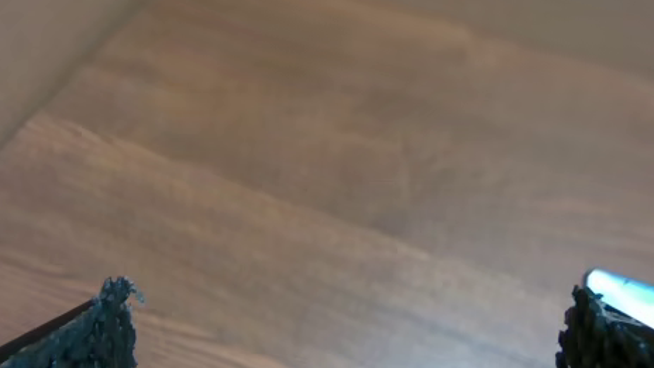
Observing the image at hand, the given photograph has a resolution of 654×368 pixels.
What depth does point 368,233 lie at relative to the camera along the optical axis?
1.688 feet

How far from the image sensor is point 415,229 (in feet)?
1.690

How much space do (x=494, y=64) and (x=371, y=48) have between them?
0.179 metres

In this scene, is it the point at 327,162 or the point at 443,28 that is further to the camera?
the point at 443,28

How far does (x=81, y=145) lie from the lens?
59.1 centimetres

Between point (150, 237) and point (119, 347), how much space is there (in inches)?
17.95

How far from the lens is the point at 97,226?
0.534 m

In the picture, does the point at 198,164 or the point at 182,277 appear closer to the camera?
the point at 182,277

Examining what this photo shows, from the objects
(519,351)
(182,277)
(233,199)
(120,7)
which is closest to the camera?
(519,351)

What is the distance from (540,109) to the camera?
23.41 inches

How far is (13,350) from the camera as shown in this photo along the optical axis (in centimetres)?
7.2

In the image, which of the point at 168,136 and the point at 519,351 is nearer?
the point at 519,351

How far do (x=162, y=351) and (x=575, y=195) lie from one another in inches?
19.01

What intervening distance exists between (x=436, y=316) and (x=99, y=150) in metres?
0.450

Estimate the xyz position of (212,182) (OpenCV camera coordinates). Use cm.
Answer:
(-13.6, -0.3, 55.7)

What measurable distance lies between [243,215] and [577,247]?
376mm

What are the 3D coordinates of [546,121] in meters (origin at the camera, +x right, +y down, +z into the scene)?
(0.289, -0.082, 0.583)

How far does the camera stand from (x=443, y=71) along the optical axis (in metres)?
0.634

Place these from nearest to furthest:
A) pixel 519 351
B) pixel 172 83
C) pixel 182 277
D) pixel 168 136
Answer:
pixel 519 351
pixel 182 277
pixel 168 136
pixel 172 83

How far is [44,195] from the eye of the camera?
1.830 feet

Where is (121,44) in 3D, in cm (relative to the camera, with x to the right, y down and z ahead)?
(-30.3, -20.8, 68.3)

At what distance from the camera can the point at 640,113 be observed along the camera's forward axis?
23.01 inches

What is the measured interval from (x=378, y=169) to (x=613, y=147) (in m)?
0.305
